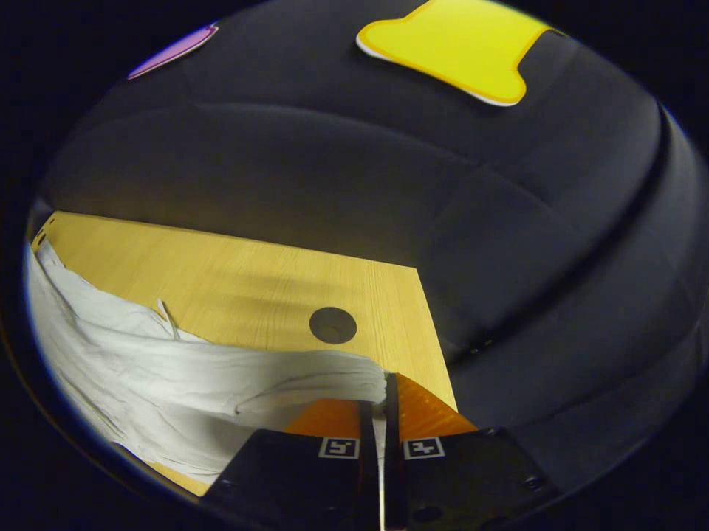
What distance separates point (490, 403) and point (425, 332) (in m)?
0.288

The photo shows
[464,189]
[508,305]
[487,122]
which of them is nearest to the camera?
[487,122]

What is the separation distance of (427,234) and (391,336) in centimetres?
16.2

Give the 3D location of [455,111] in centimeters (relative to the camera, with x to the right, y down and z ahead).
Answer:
(9.0, -16.7, 16.2)

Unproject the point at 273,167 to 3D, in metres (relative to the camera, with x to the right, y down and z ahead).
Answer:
(-0.095, -0.126, 0.238)

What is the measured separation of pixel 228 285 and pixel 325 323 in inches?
5.13

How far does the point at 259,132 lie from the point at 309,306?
22.8 centimetres

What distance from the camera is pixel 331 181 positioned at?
0.253 metres

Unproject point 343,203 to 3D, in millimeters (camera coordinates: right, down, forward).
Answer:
(-15, -85, 279)

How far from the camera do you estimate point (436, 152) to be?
8.26 inches

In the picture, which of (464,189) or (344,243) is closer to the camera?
(464,189)

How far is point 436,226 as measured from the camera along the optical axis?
297 mm

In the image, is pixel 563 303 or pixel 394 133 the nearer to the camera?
pixel 394 133

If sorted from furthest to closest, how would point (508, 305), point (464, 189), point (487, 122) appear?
point (508, 305)
point (464, 189)
point (487, 122)

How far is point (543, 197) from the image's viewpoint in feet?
0.742

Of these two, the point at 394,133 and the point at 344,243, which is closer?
the point at 394,133

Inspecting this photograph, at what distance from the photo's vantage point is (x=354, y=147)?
21.6 cm

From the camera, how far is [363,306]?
11.03 inches

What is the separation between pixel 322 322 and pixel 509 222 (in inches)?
11.14

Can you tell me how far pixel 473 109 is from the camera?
0.156 meters

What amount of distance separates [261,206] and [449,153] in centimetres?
23.9

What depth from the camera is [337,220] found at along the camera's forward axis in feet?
0.989

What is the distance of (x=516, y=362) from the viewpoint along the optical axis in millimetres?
305
